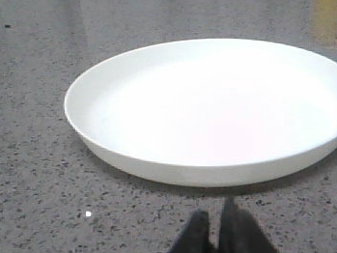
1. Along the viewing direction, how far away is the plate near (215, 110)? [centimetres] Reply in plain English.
Along the camera's viewing axis, the plate near (215, 110) is 31 cm out.
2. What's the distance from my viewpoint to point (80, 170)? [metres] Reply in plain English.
Along the camera's viewing axis, point (80, 170) is 0.26 m out.
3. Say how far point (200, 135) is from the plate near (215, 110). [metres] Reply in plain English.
A string stretched from point (200, 135) to the plate near (215, 110) would measure 0.04 m.
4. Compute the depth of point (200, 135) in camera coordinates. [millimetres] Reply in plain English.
Relative to the camera, point (200, 135) sits at a depth of 280 mm.
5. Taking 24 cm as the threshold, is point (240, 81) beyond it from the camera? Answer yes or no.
Yes
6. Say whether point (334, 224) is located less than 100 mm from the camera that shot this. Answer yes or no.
No
